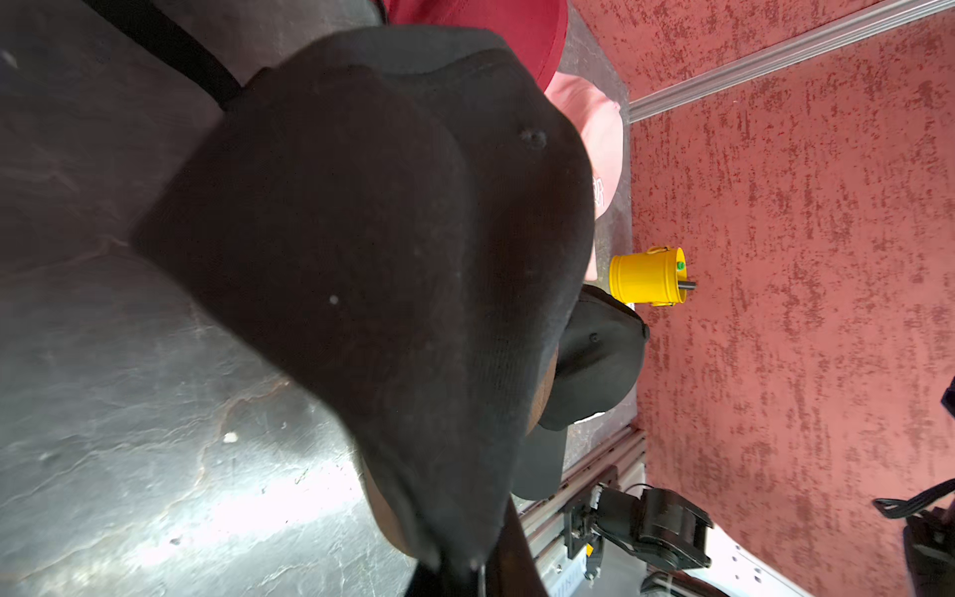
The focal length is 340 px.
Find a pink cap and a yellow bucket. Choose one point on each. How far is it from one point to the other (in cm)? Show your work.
Pink cap: at (588, 108), depth ≈ 41.6 cm
Yellow bucket: at (648, 274), depth ≈ 61.1 cm
Gap in the image plane ≈ 25.2 cm
Depth gap = 61.1 - 41.6 = 19.5 cm
Total distance = sqrt(gap in the image plane^2 + depth gap^2) = sqrt(25.2^2 + 19.5^2) = 31.9 cm
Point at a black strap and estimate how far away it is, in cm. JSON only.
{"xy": [141, 19], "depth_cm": 16.6}
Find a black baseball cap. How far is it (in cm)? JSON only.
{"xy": [605, 337], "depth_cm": 34.6}
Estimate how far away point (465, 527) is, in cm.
7.2
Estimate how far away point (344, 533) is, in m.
0.235
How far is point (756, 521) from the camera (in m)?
0.653
